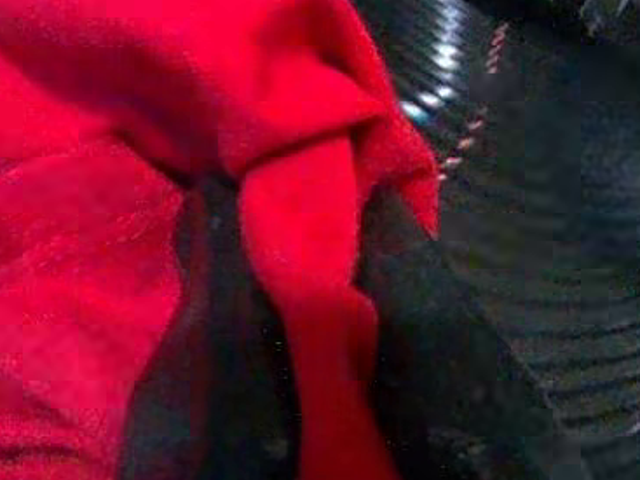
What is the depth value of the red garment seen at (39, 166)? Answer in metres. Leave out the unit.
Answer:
0.091
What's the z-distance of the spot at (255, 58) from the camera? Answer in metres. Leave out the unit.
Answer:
0.075
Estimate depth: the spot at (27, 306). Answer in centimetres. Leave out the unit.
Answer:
8.7
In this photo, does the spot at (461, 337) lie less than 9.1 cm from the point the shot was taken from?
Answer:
Yes
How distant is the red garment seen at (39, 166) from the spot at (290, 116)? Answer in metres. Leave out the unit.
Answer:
0.038
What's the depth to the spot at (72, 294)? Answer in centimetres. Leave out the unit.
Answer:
8.7
